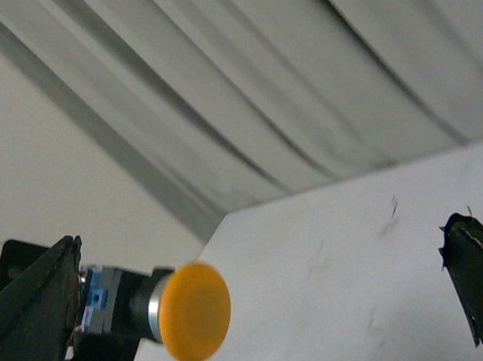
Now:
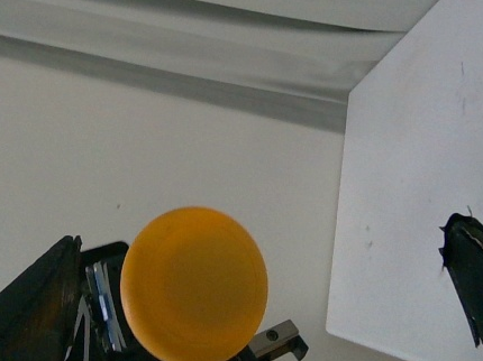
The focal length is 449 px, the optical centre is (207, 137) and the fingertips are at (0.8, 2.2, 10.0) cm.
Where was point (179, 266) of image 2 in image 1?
[197, 299]
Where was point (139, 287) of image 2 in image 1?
[174, 304]
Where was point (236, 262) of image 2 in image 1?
[222, 309]
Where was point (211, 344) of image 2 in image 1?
[200, 352]
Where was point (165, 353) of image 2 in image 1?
[175, 351]
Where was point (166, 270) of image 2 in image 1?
[191, 299]
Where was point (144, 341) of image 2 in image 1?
[166, 337]
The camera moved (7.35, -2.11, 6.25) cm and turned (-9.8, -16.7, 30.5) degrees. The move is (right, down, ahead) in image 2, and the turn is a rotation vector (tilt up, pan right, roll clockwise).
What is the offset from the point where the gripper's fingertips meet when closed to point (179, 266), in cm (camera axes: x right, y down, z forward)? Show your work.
In image 1: (197, 299)
Lens distortion: small
Without the rotation = (197, 299) rotated by (9.8, 16.7, -30.5) degrees = (389, 174)
Disparity in x = 389 - 179 = 210 px
Pixels from centre = 389 - 207 = 182 px
Depth = (focal length · move right - pixels from centre · move ahead) / disparity = (449 · 7.35 - 182 · 6.25) / 210 = (3300.15 - 1137.5) / 210 = 2162.65 / 210 = 10.3 cm
Right of the camera = (x - centre x) · depth / focal length = (179 - 207) · 10.3 / 449 = -0.6 cm
Down from the camera = (y - centre y) · depth / focal length = (266 - 137) · 10.3 / 449 = 3.0 cm
From the fingertips = (right, down, depth) - fingertips = (-0.6, 3.0, 10.3) - (0.8, 2.2, 10.0) = (-1.4, 0.8, 0.3) cm
Between the fingers? yes
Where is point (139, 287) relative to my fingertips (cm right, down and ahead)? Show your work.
In image 1: (174, 304)
Lens distortion: small
Without the rotation = (174, 304) rotated by (9.8, 16.7, -30.5) degrees = (370, 189)
Disparity in x = 370 - 139 = 231 px
Pixels from centre = 370 - 207 = 163 px
Depth = (focal length · move right - pixels from centre · move ahead) / disparity = (449 · 7.35 - 163 · 6.25) / 231 = (3300.15 - 1018.75) / 231 = 2281.4 / 231 = 9.9 cm
Right of the camera = (x - centre x) · depth / focal length = (139 - 207) · 9.9 / 449 = -1.5 cm
Down from the camera = (y - centre y) · depth / focal length = (287 - 137) · 9.9 / 449 = 3.3 cm
From the fingertips = (right, down, depth) - fingertips = (-1.5, 3.3, 9.9) - (0.8, 2.2, 10.0) = (-2.3, 1.1, -0.1) cm
Between the fingers? maybe
